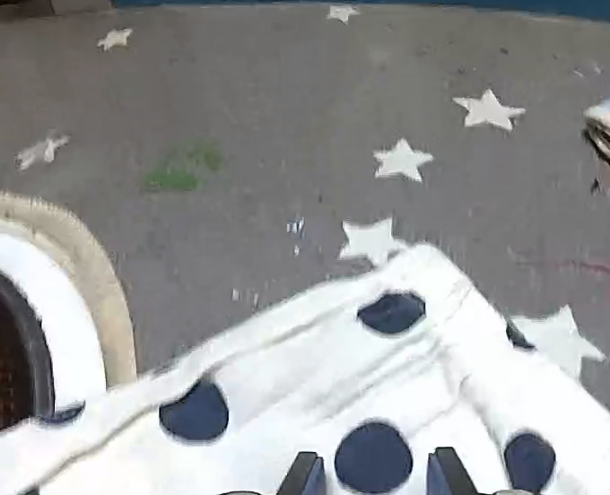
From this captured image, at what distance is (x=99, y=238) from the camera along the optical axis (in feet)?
0.822

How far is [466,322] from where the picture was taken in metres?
0.188

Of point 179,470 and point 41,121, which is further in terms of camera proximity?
point 41,121

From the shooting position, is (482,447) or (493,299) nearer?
(482,447)

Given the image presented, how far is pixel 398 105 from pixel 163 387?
161 millimetres

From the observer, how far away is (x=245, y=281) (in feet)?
0.729

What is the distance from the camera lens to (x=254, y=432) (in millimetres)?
176

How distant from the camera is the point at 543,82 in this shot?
28.4cm

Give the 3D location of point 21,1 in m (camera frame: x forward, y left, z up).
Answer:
(2.512, 1.213, 1.052)

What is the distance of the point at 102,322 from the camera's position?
0.722 feet

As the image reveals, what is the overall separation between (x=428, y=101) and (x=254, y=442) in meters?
0.173

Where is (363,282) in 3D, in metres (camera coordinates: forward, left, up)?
(0.207, -0.018, -0.011)

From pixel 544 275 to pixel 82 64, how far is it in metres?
0.288

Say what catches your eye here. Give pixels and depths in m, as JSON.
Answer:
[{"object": "star-print mat", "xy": [283, 90], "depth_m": 0.306}]

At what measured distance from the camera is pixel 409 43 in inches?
12.71

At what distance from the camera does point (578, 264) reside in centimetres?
20.5

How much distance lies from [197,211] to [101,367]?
73 mm

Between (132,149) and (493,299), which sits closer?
(493,299)
